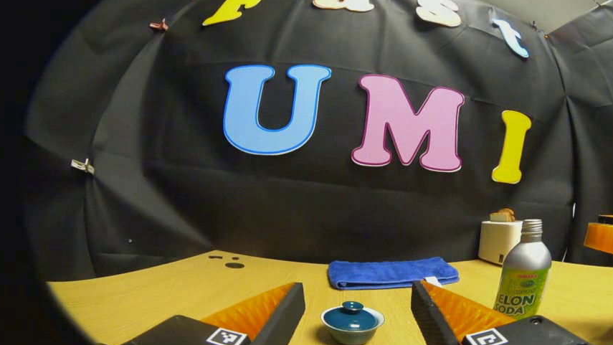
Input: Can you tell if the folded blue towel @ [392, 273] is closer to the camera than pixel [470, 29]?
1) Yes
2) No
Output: 1)
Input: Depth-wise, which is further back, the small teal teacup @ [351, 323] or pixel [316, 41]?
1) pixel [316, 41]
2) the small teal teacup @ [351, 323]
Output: 1)
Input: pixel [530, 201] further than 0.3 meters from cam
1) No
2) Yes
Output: 2)
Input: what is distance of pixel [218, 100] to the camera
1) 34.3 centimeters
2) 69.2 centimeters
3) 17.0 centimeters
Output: 2)
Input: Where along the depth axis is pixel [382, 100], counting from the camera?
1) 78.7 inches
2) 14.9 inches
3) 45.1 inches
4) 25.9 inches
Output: 4)
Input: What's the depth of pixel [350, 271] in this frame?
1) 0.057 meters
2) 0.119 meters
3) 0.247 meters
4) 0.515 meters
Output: 4)
